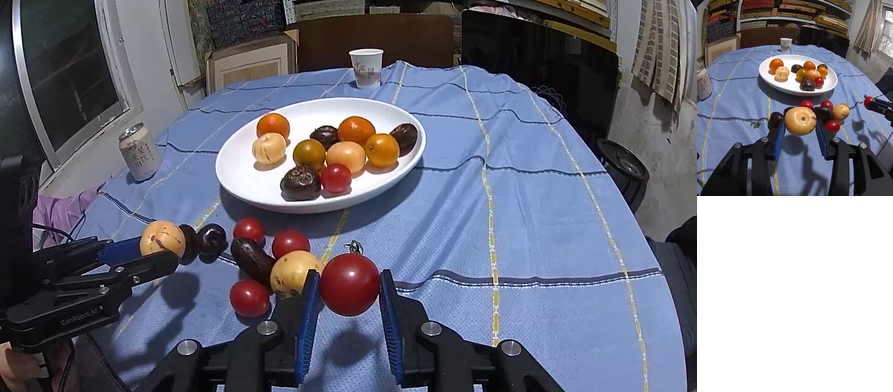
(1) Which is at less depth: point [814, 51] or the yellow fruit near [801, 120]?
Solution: The yellow fruit near [801, 120]
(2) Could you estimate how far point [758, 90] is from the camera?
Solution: 0.240 m
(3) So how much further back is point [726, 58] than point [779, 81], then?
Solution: 0.136 m
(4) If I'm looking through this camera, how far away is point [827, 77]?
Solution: 0.313 m
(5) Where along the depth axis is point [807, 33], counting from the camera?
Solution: 1.115 m
